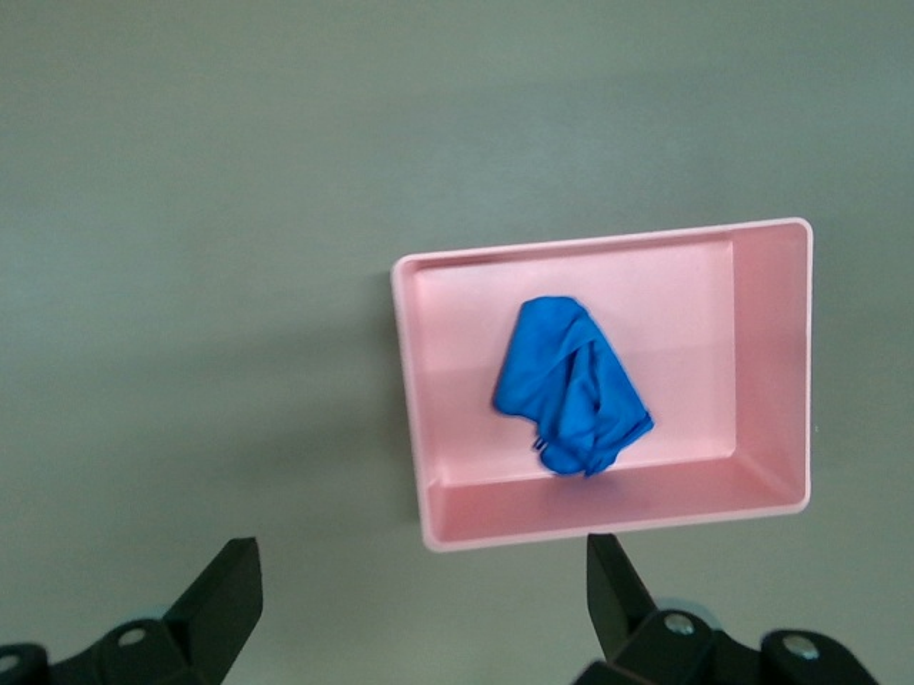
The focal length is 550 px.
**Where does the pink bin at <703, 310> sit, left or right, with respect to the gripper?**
Right

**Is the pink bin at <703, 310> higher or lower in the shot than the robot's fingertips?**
Higher

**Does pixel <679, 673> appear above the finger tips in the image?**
No

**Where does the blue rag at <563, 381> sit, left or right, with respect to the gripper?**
Right

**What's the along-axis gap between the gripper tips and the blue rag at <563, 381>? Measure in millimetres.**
331 mm

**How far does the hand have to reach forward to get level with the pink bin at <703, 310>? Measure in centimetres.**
36.5 cm

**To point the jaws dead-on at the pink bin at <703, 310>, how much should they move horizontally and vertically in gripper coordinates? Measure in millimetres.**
245 mm to the right; 50 mm up

